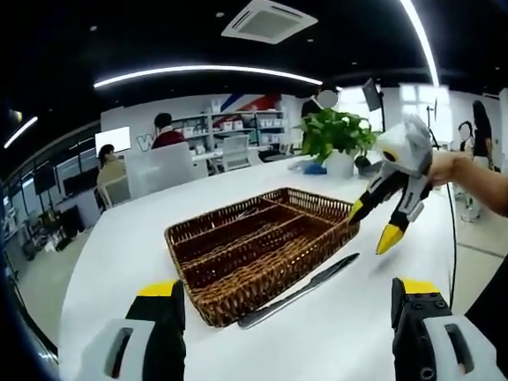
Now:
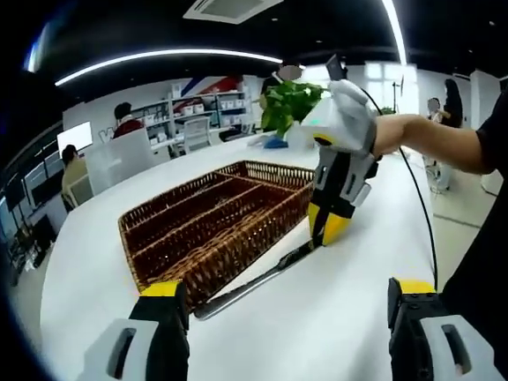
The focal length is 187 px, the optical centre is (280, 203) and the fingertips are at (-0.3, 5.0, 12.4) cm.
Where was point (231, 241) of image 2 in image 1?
[278, 266]
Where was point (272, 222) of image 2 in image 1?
[313, 250]
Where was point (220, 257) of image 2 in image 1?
[268, 278]
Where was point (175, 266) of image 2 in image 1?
[221, 281]
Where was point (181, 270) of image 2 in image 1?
[227, 285]
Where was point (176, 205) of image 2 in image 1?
[223, 225]
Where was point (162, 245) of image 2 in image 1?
[212, 262]
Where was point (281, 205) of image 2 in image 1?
[323, 236]
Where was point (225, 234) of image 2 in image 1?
[269, 257]
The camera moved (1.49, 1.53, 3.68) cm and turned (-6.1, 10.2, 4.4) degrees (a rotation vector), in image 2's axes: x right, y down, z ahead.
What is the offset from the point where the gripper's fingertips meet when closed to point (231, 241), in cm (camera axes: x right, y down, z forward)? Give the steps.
In image 1: (278, 266)
Lens distortion: too large to triangulate
Depth ≈ 19.6 cm
Right of the camera ≈ -5.3 cm
Down from the camera ≈ 4.1 cm
From the fingertips = (right, down, depth) - fingertips = (-5.3, 4.1, 19.6) - (-0.3, 5.0, 12.4) = (-5.0, -0.9, 7.2) cm
Would the fingertips close on that exact spot? no
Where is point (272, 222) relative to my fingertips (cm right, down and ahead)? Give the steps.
In image 1: (313, 250)
Lens distortion: too large to triangulate
Depth ≈ 24.8 cm
Right of the camera = (x - centre x) * depth / focal length = (272 - 280) * 24.8 / 187 = -1.1 cm
Down from the camera = (y - centre y) * depth / focal length = (222 - 203) * 24.8 / 187 = 2.5 cm
From the fingertips = (right, down, depth) - fingertips = (-1.1, 2.5, 24.8) - (-0.3, 5.0, 12.4) = (-0.8, -2.5, 12.4) cm
Would the fingertips close on that exact spot? no
